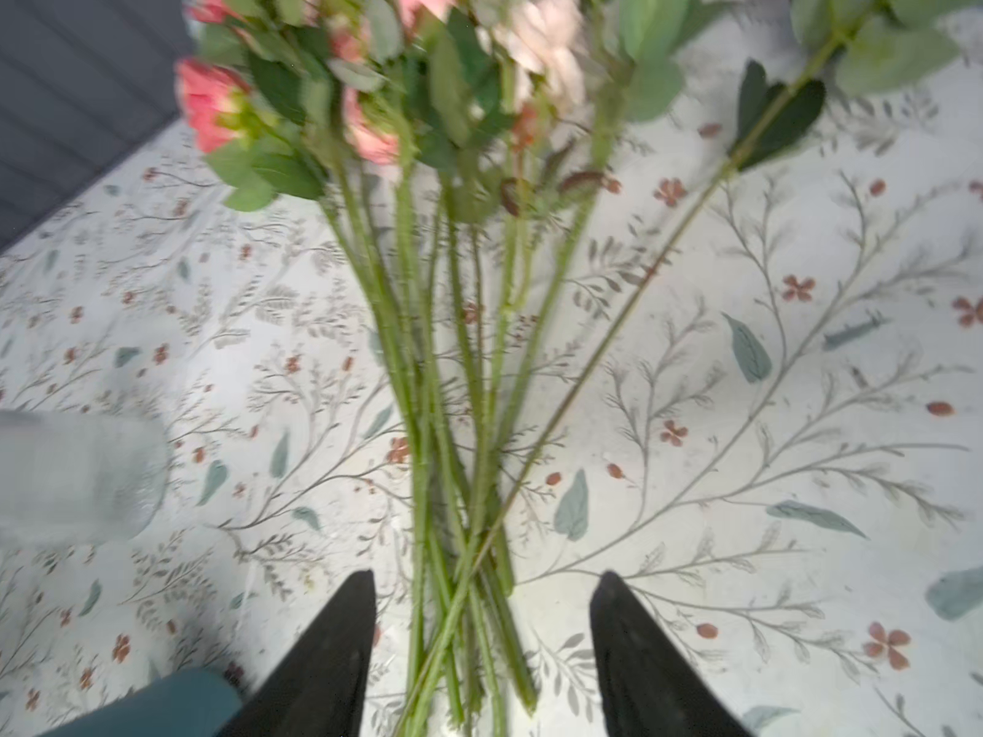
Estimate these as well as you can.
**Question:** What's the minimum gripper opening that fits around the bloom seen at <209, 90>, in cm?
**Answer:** 4.6 cm.

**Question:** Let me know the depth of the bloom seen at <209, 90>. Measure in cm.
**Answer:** 32.9 cm.

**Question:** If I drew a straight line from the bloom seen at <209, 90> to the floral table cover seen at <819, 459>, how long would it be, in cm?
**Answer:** 46.2 cm.

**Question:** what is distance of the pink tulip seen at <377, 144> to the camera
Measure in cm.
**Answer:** 28.8 cm.

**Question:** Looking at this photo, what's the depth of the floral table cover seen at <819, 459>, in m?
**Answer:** 0.179 m.

